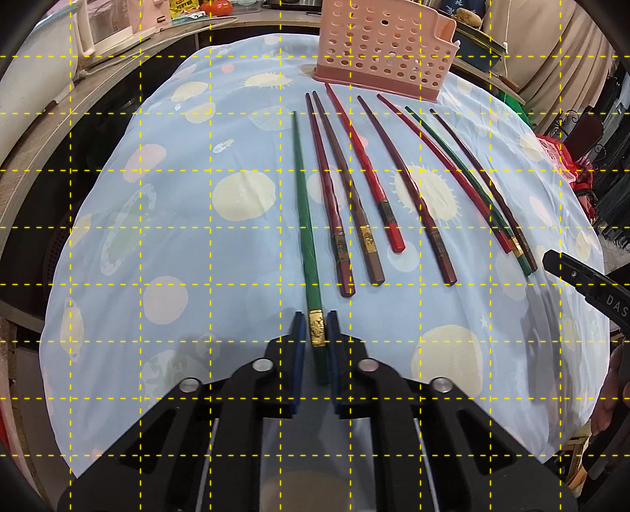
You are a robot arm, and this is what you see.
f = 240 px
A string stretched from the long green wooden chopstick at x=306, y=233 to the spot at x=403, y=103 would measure 24.5 centimeters.
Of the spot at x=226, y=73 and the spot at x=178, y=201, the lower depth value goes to the spot at x=178, y=201.
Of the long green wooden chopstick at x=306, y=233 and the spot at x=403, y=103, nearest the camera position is the long green wooden chopstick at x=306, y=233.
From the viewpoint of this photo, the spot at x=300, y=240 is 15.1 centimeters away.
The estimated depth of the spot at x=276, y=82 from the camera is 24.7 centimeters.
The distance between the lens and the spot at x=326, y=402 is 10.7 centimeters.
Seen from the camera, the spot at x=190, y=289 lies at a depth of 12.6 centimeters.
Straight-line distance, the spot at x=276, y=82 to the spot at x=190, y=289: 26.8 centimeters.
